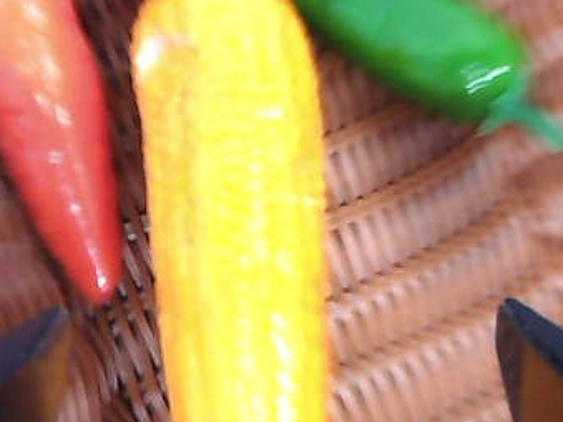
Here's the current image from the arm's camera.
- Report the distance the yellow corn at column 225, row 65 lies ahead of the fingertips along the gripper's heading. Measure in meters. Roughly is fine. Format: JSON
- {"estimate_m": 0.07}
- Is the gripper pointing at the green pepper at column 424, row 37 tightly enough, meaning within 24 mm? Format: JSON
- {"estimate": false}
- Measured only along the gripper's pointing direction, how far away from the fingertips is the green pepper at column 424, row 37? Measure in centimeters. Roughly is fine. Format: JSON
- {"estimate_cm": 9}
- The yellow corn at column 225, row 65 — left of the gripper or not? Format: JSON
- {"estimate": true}
